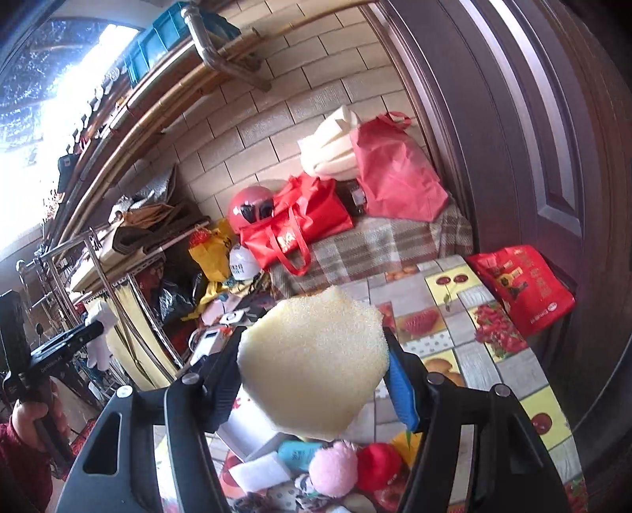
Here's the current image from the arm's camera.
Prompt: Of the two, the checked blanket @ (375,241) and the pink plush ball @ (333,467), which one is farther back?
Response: checked blanket

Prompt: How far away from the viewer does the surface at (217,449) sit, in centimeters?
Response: 34.4

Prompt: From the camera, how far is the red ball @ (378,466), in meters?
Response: 0.209

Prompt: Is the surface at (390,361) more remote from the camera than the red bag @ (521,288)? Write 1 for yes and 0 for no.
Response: 0

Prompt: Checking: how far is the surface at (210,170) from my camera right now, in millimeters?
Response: 1133

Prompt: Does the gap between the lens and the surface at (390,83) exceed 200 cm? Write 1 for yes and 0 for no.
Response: 0

